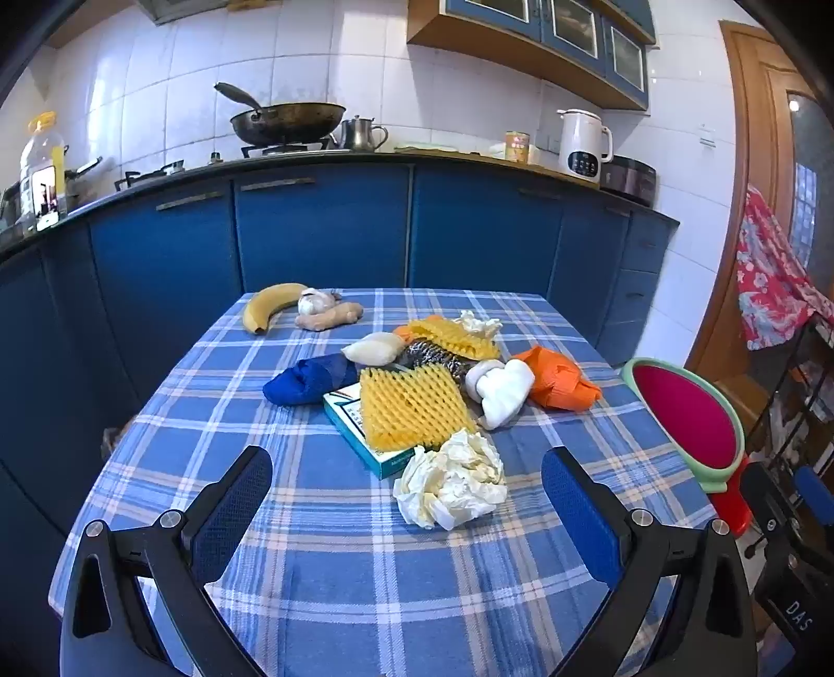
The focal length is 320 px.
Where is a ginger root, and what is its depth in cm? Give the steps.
Location: (345, 313)
Edges: (296, 325), (363, 309)
Size in the image = √((363 - 296)² + (325 - 309)²) = 69 px
Actual size ≈ 9.2 cm
Depth = focal length · actual size / size in the image = 320 · 9.2 / 69 = 42.7 cm
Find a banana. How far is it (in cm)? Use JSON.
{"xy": [276, 297], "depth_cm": 44.5}
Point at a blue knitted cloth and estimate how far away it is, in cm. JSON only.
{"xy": [302, 384], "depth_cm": 26.4}
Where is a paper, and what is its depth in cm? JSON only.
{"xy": [453, 485], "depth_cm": 18.1}
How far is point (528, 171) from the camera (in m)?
0.683
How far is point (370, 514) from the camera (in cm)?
19.5
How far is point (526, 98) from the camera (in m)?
1.003
